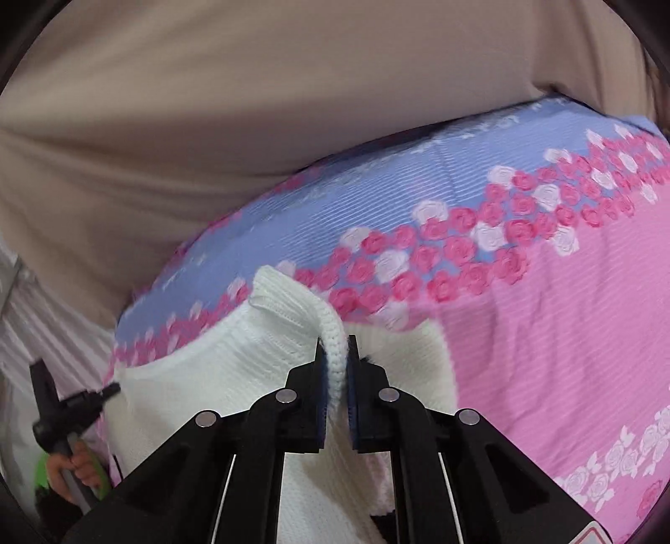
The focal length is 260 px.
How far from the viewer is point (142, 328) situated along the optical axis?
0.499 meters

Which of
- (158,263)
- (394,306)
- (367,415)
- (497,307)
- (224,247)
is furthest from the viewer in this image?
(158,263)

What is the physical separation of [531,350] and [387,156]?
306mm

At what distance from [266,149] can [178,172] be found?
0.174 m

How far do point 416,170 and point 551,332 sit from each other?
0.756ft

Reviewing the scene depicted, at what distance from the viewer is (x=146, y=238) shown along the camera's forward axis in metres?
0.523

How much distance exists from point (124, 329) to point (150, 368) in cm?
55.5

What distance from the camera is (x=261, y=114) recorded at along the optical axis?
0.885 feet

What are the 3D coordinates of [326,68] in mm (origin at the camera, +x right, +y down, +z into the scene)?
(-9, -228, 207)

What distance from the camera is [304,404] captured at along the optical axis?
75 millimetres

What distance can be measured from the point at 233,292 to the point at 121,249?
1.536 feet

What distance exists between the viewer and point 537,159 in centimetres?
20.0

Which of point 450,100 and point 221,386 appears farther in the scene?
point 450,100

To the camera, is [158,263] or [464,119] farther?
[158,263]

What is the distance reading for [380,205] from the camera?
0.946ft

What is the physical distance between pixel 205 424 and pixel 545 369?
20.6 centimetres

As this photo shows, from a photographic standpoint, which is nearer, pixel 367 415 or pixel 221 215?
pixel 367 415

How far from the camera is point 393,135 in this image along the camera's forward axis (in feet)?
1.130

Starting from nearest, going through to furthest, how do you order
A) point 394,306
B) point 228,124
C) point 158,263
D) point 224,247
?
point 394,306 < point 228,124 < point 224,247 < point 158,263

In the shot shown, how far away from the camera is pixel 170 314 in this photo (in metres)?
0.437

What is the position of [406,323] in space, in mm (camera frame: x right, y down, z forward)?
(61, 36, 213)

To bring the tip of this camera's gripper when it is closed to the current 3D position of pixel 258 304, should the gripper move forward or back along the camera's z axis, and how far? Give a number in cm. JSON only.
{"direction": "forward", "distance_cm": 4.7}

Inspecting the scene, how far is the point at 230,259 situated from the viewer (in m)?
0.396

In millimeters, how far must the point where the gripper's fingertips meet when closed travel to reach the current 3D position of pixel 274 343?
58

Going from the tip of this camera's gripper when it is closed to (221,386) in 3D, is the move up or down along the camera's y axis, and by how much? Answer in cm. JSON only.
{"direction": "down", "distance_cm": 4.8}

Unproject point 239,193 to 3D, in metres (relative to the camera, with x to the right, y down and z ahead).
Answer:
(-0.185, -0.170, 0.456)

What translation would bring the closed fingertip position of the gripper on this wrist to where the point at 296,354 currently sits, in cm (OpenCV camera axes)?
(-2.6, 1.1, 3.1)
